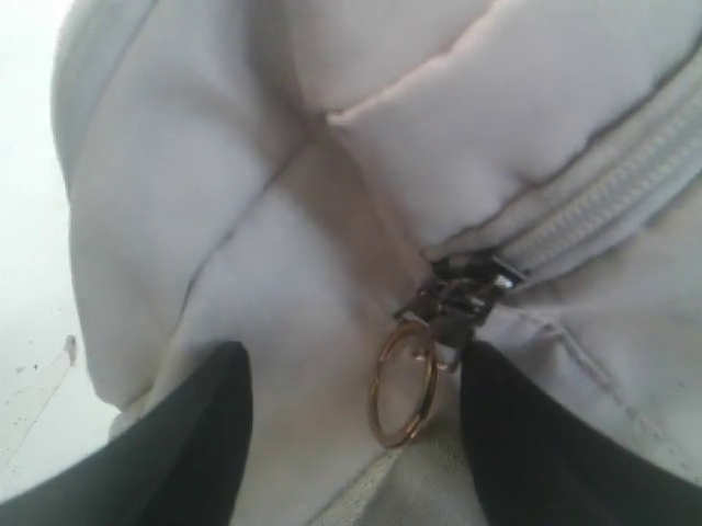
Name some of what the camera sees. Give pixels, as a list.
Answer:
- ring (403, 397)

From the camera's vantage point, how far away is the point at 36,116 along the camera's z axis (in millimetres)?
340

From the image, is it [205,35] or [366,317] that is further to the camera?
[366,317]

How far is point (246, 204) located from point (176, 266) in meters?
0.02

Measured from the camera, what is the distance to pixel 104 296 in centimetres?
11.8

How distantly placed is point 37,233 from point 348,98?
267mm

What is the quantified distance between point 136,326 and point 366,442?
0.06 meters

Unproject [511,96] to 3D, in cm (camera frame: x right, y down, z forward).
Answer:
(2.6, -2.3, 8.7)

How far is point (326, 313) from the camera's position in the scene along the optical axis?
4.72 inches

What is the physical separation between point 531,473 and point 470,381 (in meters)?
0.03

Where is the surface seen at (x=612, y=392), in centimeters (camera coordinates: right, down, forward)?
(5.3, 3.0, 10.9)

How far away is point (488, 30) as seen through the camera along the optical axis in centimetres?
8.4

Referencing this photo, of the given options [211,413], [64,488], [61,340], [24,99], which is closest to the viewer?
[64,488]

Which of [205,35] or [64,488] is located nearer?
[64,488]

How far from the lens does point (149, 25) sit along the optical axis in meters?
0.09

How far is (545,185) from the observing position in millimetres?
94

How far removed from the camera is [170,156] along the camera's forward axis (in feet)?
0.34

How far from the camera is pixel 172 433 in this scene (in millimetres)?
80
